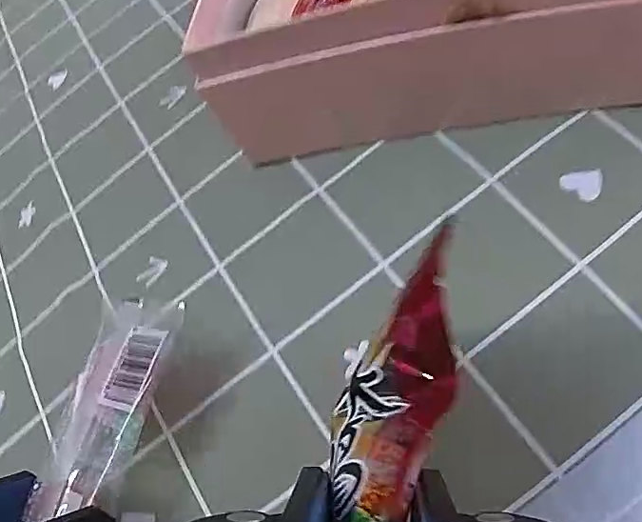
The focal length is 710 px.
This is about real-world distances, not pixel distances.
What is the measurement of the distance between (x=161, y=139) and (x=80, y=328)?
0.338ft

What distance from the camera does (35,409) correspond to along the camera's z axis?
0.930ft

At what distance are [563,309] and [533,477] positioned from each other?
0.182 ft

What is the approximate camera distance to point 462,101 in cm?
25.3

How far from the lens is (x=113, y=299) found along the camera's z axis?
29.6cm

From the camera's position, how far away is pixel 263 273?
27.1 centimetres

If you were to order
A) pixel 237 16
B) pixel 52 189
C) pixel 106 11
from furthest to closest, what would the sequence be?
pixel 106 11 > pixel 52 189 > pixel 237 16

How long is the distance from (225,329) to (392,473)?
0.154 m

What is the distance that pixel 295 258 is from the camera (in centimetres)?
26.9

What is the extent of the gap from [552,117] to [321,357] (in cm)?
12.4

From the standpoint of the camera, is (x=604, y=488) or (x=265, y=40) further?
(x=265, y=40)

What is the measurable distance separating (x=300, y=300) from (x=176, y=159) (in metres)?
0.111

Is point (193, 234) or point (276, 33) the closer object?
point (276, 33)

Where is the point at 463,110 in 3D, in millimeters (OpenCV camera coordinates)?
(52, -57, 257)

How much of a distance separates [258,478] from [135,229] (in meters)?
0.138

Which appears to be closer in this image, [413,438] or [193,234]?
[413,438]

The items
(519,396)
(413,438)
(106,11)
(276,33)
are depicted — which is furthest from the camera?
(106,11)

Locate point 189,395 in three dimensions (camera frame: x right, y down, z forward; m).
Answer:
(-0.049, 0.049, 0.255)

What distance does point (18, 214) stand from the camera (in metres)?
0.361

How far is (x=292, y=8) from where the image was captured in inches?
11.08

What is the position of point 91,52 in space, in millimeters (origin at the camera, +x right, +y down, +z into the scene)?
(-145, -133, 421)

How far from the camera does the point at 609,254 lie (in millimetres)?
219

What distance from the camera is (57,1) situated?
487mm
